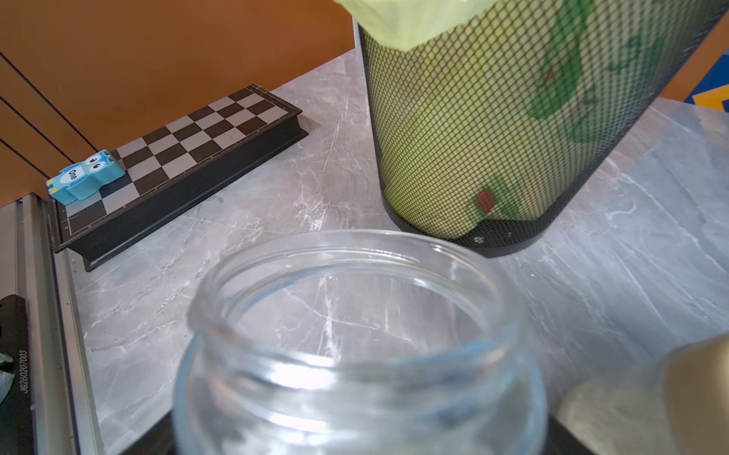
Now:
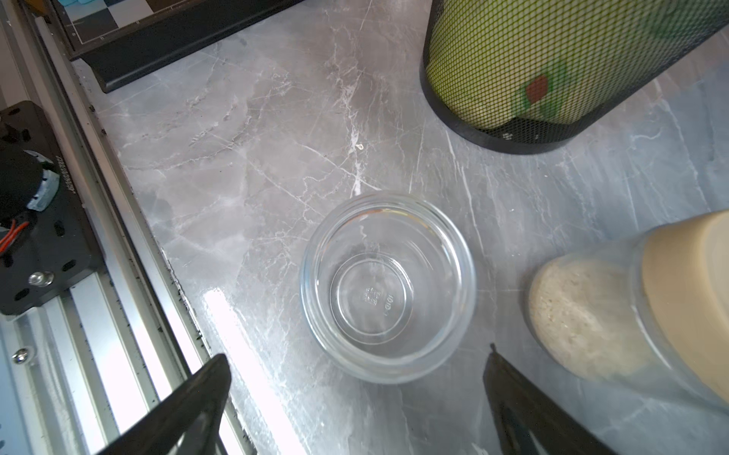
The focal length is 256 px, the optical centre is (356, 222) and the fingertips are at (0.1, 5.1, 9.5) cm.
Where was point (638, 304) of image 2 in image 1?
out of view
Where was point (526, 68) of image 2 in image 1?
[466, 186]
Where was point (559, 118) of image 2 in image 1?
[523, 216]
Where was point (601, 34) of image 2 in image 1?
[522, 148]
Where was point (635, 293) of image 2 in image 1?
out of view
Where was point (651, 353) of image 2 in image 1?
out of view
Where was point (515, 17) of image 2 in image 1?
[441, 146]
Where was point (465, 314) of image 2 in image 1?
out of view
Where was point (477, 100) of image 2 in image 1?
[435, 217]
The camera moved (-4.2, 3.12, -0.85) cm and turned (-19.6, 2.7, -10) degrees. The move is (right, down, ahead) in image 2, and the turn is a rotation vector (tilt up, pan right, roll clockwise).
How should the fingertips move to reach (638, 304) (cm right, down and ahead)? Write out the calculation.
Same point in image 1: out of view, so can't triangulate
Estimated depth ~ 12.2 cm
Right of the camera ~ 13.5 cm
Down from the camera ~ 3.7 cm
From the fingertips = (right, down, depth) - fingertips = (13.5, 3.7, 12.2) - (0.1, 5.1, 9.5) = (13.4, -1.4, 2.7) cm
If I closed now, would that point be between the fingertips? no
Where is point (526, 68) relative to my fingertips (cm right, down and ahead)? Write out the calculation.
Same point in image 1: (466, 186)
Lens distortion: small
Corrected for the turn = (466, 186) rotated by (19.6, -2.7, 10) degrees = (475, 112)
Parallax in x = 475 - 526 = -51 px
Pixels from centre = 475 - 356 = 119 px
Depth = (focal length * move right - pixels from centre * move ahead) / parallax = (256 * (-4.2) - 119 * (-0.85)) / (-51) = (-1075.2 - (-101.15)) / (-51) = -974.05 / (-51) = 19.1 cm
Right of the camera ~ 12.7 cm
Down from the camera ~ -10.7 cm
From the fingertips = (right, down, depth) - fingertips = (12.7, -10.7, 19.1) - (0.1, 5.1, 9.5) = (12.6, -15.8, 9.6) cm
If I closed now, would that point be between the fingertips? no
